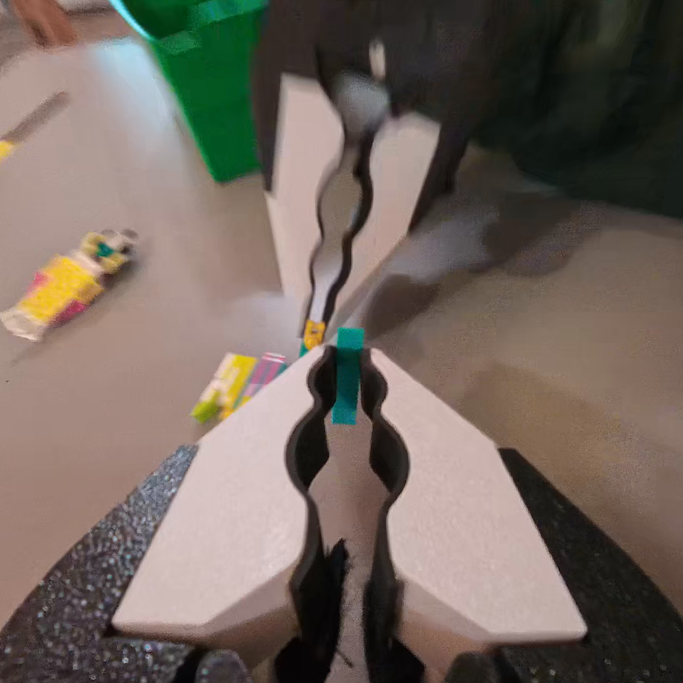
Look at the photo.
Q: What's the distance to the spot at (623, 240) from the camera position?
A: 28.2 centimetres
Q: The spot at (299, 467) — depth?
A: 9.7 centimetres
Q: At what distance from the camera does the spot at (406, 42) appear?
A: 19.6 centimetres
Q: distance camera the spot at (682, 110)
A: 26.9 centimetres
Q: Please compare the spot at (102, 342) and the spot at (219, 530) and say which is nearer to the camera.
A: the spot at (219, 530)
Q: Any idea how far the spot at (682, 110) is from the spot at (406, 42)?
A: 17.0 centimetres
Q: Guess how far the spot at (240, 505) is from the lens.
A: 7.9 centimetres
